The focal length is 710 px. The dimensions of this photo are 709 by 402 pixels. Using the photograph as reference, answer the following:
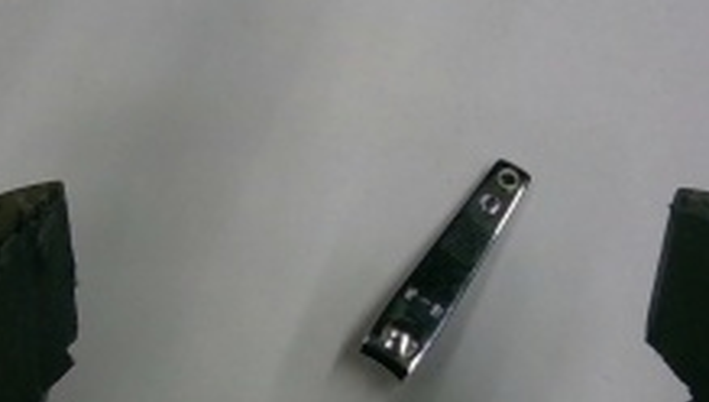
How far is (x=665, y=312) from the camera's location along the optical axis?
0.315 feet

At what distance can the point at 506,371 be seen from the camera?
15.3 centimetres

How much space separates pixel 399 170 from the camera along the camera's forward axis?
169mm

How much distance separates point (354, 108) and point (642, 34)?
76 millimetres

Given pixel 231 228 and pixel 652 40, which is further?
pixel 652 40

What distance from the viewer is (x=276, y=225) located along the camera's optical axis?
0.163 m

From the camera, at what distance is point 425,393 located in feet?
0.494

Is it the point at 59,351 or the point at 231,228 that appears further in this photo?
the point at 231,228

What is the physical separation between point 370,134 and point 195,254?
0.051m

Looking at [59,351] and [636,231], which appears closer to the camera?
[59,351]

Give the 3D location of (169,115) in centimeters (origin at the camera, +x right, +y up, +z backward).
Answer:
(-4.6, 2.1, -17.3)

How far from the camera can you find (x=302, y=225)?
0.164 m

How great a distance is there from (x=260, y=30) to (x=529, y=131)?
2.87 inches

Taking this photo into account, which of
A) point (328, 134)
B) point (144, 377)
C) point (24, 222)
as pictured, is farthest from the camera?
point (328, 134)

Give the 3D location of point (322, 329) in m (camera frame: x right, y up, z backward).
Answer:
(-0.007, -0.028, -0.155)

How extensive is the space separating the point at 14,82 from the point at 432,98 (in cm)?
10.7

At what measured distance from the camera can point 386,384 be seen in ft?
0.495

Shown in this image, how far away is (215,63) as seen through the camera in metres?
0.179

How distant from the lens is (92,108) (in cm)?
17.3

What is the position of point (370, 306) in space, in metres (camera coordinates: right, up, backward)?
(0.003, -0.023, -0.157)

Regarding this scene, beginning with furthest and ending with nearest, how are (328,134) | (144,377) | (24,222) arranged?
(328,134)
(144,377)
(24,222)

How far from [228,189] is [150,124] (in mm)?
27
